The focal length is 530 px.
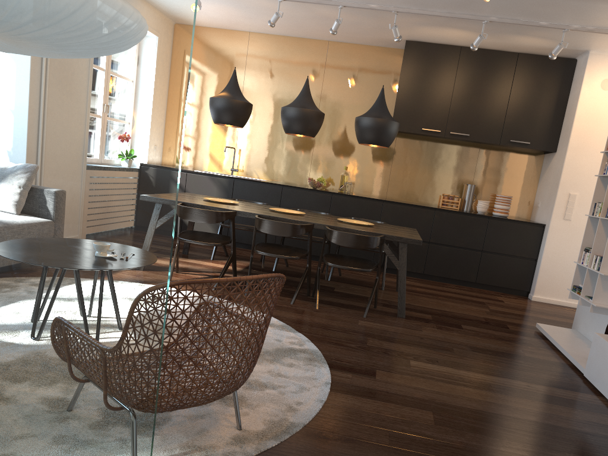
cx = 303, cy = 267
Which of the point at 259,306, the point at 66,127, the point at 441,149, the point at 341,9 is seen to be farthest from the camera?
the point at 441,149

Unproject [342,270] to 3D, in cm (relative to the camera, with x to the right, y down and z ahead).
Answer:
(46, 4, 627)

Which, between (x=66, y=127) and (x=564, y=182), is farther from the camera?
(x=564, y=182)

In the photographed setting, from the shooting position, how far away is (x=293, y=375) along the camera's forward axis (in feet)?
9.37

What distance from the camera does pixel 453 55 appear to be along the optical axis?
6.20 meters

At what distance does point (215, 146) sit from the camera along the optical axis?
731 centimetres

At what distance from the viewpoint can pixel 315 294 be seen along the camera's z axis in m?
4.83

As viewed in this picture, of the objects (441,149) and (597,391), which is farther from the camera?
(441,149)

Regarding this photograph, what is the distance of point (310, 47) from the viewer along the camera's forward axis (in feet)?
22.6

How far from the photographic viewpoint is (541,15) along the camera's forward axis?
4.79m

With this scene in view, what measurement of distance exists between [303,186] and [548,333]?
3.76 meters

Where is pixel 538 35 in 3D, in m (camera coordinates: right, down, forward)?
(2.40, -2.38, 5.38)

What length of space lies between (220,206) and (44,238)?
3.78m

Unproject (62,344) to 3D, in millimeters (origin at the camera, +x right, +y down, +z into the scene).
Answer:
(-460, 146, 1002)

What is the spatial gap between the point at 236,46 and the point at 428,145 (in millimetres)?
2885

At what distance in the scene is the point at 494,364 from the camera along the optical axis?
358 cm

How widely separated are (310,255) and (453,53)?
11.1 ft

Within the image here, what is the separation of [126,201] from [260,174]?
21.2 ft

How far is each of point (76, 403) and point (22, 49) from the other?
25.8 inches

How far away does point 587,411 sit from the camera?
2986 millimetres

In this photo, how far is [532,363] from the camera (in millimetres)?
3720

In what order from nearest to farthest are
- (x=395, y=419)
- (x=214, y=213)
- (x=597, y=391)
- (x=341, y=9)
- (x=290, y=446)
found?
(x=290, y=446)
(x=395, y=419)
(x=597, y=391)
(x=214, y=213)
(x=341, y=9)

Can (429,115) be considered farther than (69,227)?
Yes
